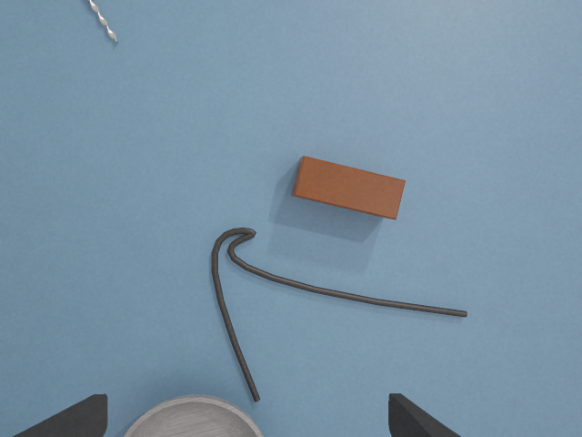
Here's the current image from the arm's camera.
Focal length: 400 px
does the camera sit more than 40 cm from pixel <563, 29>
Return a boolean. false
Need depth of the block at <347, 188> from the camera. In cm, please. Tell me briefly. Relative to the camera, the block at <347, 188> sits at a depth of 25.2 cm.
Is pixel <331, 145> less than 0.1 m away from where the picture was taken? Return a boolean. false
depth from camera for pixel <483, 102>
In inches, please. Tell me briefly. In this image, the depth of pixel <483, 102> is roughly 11.1 in.
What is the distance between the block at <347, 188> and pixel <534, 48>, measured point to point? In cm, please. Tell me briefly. Straight-line distance, the block at <347, 188> to pixel <534, 48>: 17.0 cm.
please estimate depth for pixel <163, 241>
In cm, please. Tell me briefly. The camera sees pixel <163, 241> at a depth of 27.2 cm.
